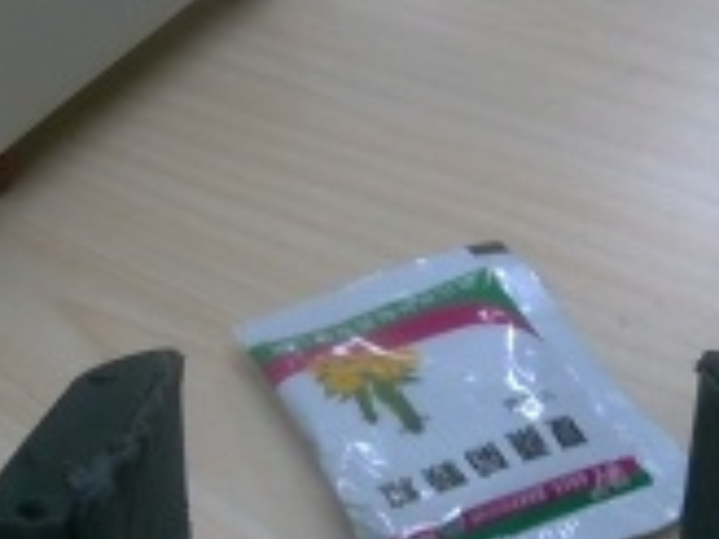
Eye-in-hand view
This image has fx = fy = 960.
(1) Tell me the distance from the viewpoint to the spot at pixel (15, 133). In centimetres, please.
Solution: It's about 23.8 centimetres away.
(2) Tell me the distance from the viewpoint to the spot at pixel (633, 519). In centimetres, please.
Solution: It's about 17.3 centimetres away.
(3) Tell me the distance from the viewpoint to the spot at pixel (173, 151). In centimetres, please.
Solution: It's about 26.4 centimetres away.
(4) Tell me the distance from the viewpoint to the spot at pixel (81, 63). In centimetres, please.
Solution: It's about 25.1 centimetres away.
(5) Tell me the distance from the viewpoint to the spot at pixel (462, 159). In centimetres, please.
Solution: It's about 25.6 centimetres away.
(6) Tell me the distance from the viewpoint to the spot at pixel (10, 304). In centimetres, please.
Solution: It's about 22.4 centimetres away.
